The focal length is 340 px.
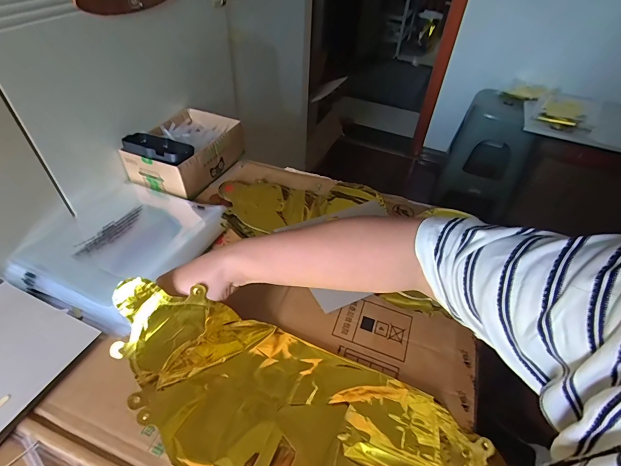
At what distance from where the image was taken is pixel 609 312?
0.689ft

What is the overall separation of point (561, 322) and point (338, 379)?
224 millimetres

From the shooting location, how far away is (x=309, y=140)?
6.612 ft

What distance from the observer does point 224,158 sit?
2.074 ft

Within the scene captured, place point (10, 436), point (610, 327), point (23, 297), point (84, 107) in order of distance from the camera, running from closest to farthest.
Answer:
point (610, 327) → point (10, 436) → point (23, 297) → point (84, 107)

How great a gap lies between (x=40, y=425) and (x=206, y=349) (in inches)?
6.60

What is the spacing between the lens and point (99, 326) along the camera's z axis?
40.5cm

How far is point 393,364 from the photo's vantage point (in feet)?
1.306

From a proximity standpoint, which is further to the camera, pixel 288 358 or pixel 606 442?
pixel 288 358

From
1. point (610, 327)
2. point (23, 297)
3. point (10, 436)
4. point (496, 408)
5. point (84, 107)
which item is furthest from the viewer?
point (84, 107)

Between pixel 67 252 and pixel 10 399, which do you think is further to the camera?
pixel 67 252

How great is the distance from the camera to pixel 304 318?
16.75 inches

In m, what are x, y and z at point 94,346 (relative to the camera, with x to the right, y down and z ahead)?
(-0.249, 0.131, 0.390)

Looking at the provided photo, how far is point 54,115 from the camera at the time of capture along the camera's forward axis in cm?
62.3

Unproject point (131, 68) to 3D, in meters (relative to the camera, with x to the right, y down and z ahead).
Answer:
(-0.359, -0.331, 0.681)

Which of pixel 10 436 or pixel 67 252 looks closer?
pixel 10 436

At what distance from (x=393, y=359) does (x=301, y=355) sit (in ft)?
0.361

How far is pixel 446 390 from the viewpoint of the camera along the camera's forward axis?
0.384m

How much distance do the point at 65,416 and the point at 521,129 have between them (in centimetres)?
206.8

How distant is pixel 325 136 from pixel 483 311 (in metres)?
1.859

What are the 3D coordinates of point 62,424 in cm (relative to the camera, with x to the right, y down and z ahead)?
(-24.4, 18.8, 33.4)

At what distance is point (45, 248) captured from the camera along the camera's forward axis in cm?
46.7

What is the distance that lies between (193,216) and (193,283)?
0.272 metres
